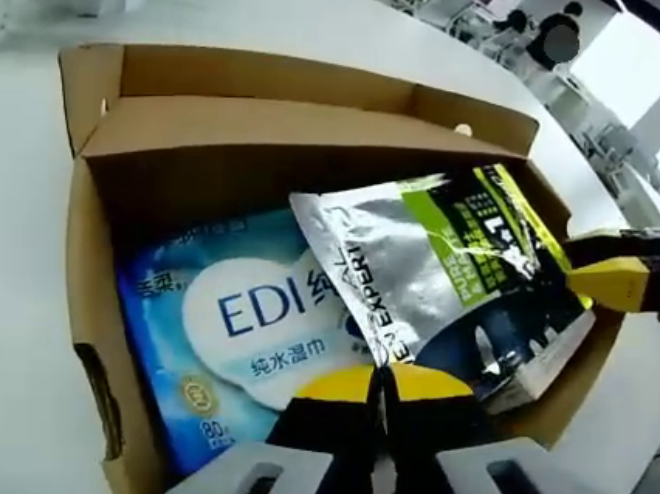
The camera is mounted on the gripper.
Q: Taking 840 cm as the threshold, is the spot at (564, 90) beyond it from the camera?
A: Nope
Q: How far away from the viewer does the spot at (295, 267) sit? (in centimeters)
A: Approx. 14.8 cm
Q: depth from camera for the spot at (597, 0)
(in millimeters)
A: Approx. 3048 mm
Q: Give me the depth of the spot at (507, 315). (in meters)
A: Approx. 0.142 m
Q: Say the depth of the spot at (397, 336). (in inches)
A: Approx. 5.2 in
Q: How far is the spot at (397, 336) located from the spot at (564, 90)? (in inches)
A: Approx. 205.2 in
